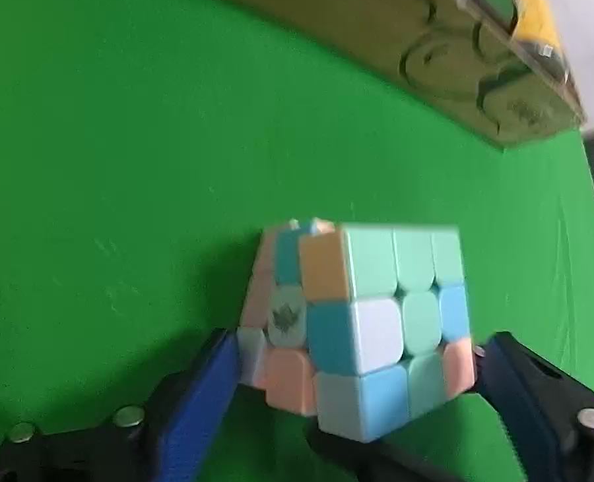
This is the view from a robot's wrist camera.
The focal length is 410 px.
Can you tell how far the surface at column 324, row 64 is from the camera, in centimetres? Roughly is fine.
about 18 centimetres

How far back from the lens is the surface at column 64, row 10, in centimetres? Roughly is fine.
about 11 centimetres

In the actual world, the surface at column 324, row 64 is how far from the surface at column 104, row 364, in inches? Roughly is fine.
about 6 inches

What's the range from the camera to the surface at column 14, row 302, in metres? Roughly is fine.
about 0.09 metres

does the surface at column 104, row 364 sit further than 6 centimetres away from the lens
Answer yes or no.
yes

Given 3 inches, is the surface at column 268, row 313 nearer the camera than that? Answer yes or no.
no

